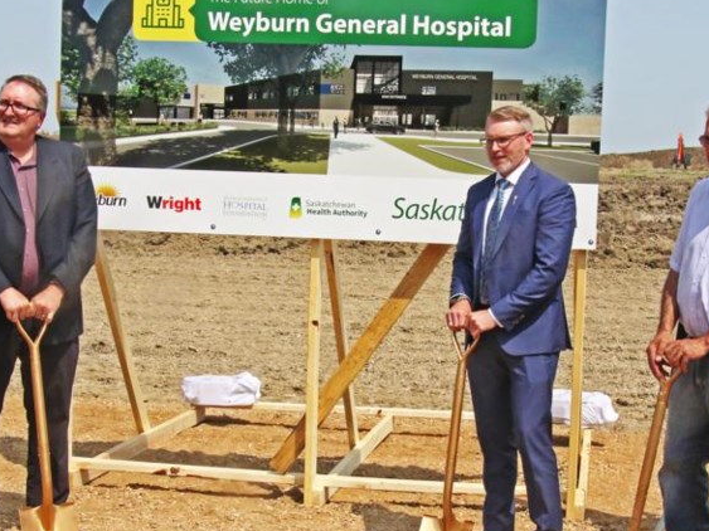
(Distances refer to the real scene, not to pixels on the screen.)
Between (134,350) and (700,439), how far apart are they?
8.10 meters

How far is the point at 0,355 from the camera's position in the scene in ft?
20.3

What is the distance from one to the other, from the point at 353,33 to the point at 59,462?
279 cm

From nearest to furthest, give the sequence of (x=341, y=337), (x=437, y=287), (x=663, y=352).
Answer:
(x=663, y=352), (x=341, y=337), (x=437, y=287)

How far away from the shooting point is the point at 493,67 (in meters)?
6.92

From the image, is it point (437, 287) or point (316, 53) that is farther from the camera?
point (437, 287)

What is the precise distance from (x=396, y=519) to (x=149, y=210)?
225 cm

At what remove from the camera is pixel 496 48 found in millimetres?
6919

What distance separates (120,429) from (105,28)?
123 inches

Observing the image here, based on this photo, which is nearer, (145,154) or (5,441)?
(145,154)

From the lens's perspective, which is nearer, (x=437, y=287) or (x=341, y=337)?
(x=341, y=337)

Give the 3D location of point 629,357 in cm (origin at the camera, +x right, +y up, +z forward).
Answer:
(283, -95, 1301)

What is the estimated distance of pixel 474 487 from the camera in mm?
7268

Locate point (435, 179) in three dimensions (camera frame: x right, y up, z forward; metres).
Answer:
(0.44, 0.47, 6.98)

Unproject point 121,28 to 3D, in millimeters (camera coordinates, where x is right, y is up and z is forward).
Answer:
(-1334, 1358, 7365)

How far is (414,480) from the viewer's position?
25.6ft

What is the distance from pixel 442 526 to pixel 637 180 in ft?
72.3

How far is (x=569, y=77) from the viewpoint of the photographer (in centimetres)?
686

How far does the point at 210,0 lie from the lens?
7.24m

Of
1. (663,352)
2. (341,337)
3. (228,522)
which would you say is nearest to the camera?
(663,352)

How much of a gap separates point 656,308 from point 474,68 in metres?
10.6

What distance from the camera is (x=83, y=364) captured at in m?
12.0

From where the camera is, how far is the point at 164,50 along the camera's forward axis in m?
7.32
